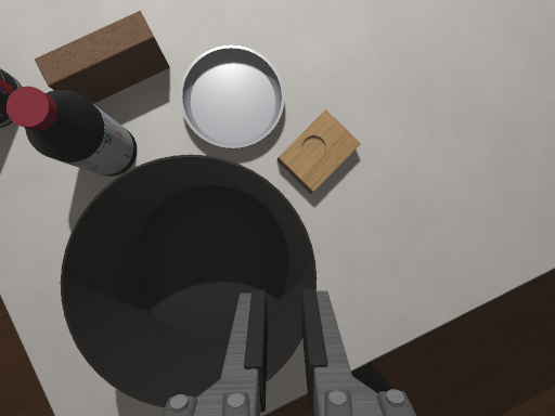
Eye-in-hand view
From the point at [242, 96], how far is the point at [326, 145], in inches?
4.6
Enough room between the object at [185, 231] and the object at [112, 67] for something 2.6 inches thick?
Yes
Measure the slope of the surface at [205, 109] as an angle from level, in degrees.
0
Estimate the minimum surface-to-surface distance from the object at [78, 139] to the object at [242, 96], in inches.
2.5
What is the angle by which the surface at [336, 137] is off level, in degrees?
0
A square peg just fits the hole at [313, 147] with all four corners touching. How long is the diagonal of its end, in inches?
1.1
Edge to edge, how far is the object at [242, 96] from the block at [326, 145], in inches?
1.0
